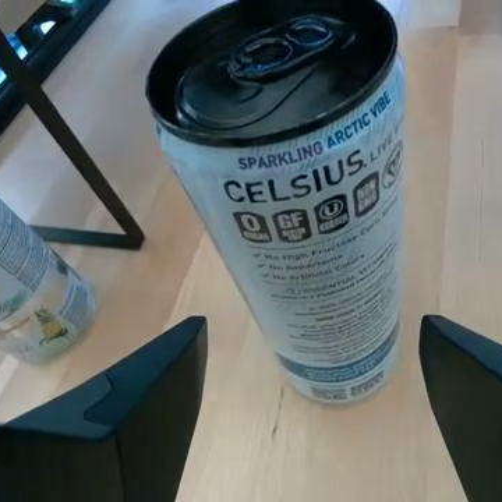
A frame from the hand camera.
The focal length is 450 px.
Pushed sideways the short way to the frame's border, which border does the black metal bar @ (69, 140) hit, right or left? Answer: Left
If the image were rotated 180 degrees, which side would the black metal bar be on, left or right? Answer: Right
